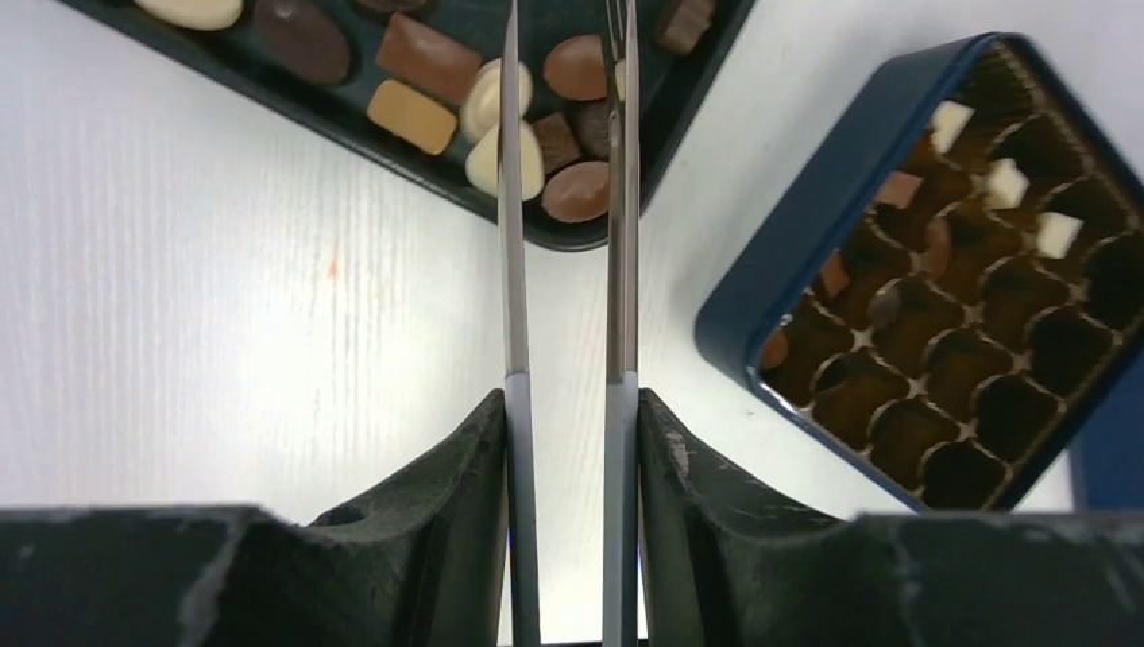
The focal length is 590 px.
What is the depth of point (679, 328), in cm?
29.5
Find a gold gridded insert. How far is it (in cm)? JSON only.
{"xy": [939, 367], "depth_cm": 29.6}
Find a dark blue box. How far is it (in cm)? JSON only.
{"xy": [820, 212], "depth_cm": 25.3}
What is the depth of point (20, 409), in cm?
24.2
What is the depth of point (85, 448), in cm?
25.1
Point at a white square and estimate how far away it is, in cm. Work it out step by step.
Location: (1058, 232)
Opposite edges: (1048, 256), (1062, 215)
Size in the image = √((1062 − 1048)² + (256 − 215)²) = 43 px
Physical size ≈ 2.1 cm
Depth = focal length × physical size ÷ size in the image = 590 × 2.1 ÷ 43 = 28.8 cm
